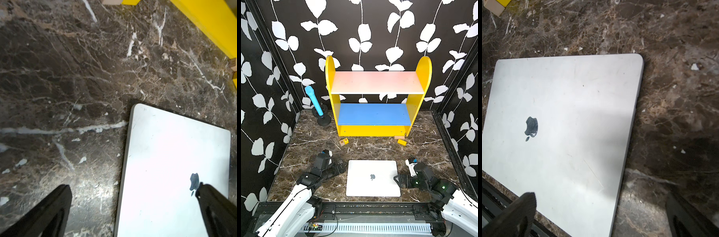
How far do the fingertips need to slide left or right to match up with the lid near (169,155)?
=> 5.7 centimetres right
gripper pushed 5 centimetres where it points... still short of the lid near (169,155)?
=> yes
